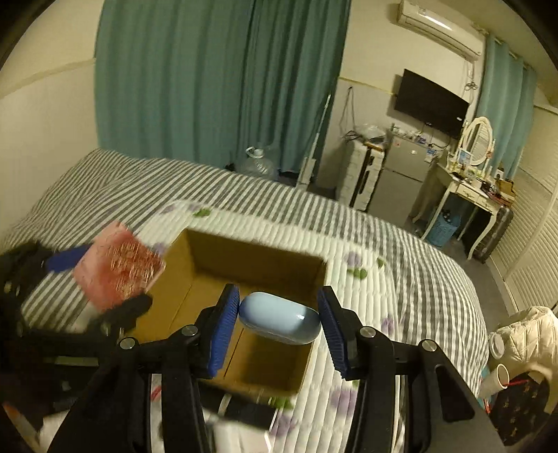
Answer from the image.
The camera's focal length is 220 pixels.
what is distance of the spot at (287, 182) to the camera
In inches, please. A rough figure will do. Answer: 88in.
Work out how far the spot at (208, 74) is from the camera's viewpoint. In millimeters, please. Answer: 1307mm.
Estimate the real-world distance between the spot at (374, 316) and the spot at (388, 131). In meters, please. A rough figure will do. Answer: 1.77m.
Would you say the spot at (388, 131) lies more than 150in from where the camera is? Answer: Nope.
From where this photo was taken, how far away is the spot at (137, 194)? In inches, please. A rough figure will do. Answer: 19in.
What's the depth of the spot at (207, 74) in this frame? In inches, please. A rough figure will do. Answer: 51in.
